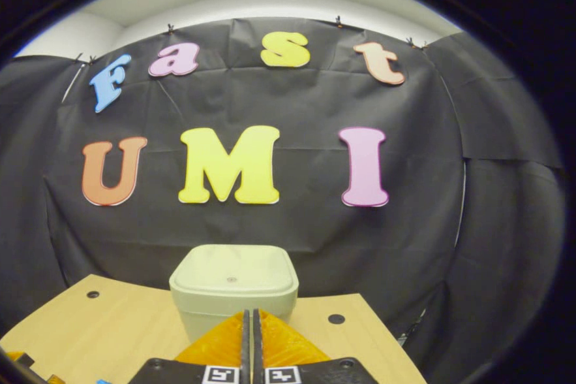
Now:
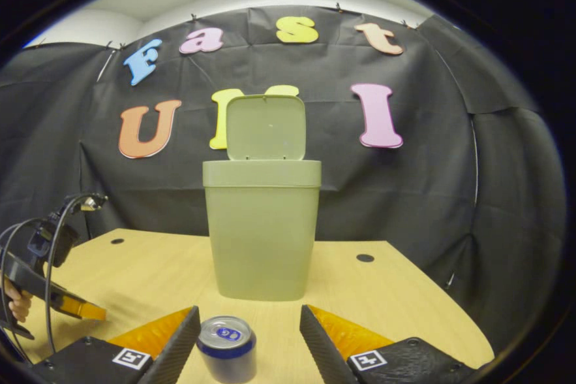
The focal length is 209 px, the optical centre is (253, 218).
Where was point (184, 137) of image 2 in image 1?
[150, 186]
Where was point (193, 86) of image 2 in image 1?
[160, 120]
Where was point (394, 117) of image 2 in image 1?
[383, 170]
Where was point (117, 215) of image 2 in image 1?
[88, 260]
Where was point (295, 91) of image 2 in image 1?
[275, 134]
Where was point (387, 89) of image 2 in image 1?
[380, 134]
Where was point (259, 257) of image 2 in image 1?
hidden
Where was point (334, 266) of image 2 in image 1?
[304, 328]
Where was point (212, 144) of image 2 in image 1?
[181, 197]
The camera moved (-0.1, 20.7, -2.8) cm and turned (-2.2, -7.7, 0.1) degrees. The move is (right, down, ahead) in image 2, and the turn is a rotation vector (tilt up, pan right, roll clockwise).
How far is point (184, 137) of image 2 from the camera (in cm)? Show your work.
Match in image 1: (150, 186)
Lens distortion: too large to triangulate
Depth by eye ≈ 74.7 cm
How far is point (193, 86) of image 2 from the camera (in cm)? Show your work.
Match in image 1: (160, 120)
Lens distortion: too large to triangulate
Depth by eye ≈ 70.4 cm
